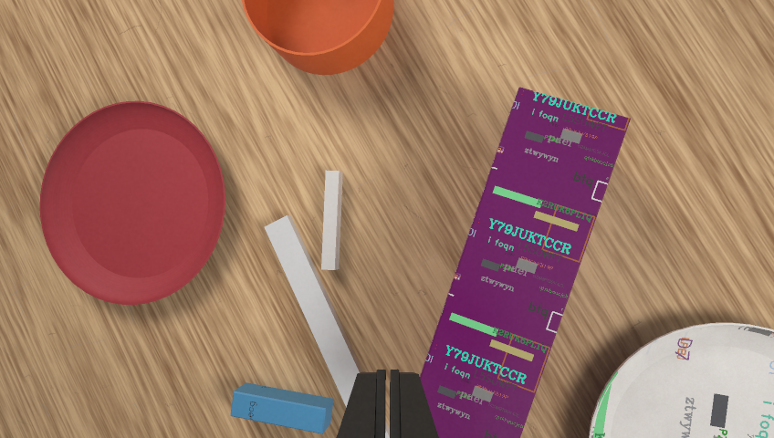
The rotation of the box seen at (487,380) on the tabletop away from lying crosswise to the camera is 71 deg.
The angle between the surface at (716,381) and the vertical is 90 deg.
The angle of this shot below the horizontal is 81 deg.
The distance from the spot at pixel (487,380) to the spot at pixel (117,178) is 10.6 inches.
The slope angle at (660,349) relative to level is 26 deg.
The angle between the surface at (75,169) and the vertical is 68 deg.
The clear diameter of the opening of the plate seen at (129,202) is 5.1 inches.
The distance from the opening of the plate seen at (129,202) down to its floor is 0.4 inches.
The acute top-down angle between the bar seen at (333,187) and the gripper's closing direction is 88 deg.
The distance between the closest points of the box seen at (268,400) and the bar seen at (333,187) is 3.1 inches.
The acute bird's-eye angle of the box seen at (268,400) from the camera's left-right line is 7 deg.
